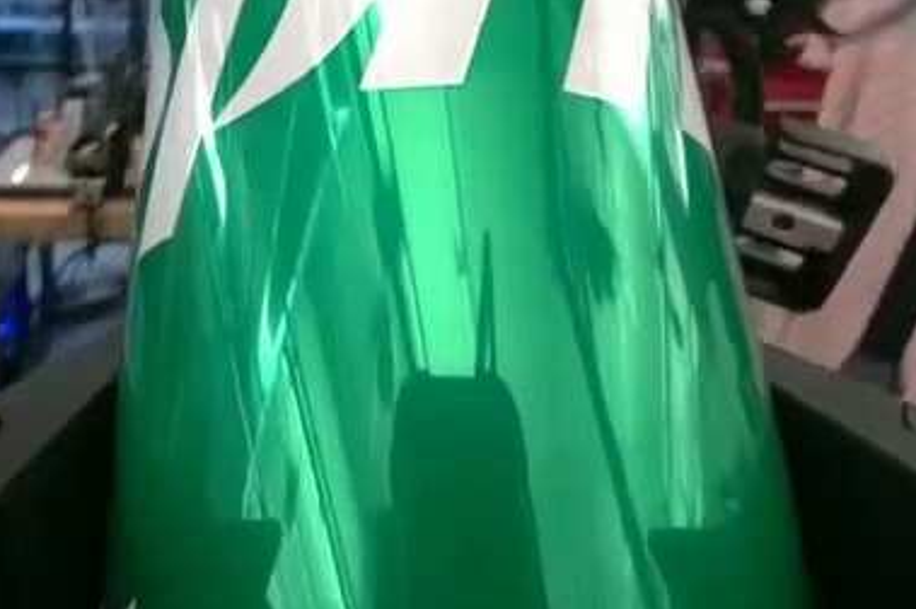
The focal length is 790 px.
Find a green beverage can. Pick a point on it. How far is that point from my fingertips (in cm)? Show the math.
Where the fingertips would meet: at (418, 342), depth ≈ 11.0 cm
Green beverage can: at (448, 443), depth ≈ 6.3 cm
Forward = object depth − fingertip depth = 6.3 − 11.0 = -4.7 cm
Right of the fingertips ≈ -0.2 cm
Down from the fingertips ≈ 0.0 cm
Total distance = √(forward² + right² + down²) = √((-4.7)² + (-0.2)² + 0.0²) = 4.7 cm
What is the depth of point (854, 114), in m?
2.11
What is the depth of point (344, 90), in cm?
7.4
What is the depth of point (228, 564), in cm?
6.3
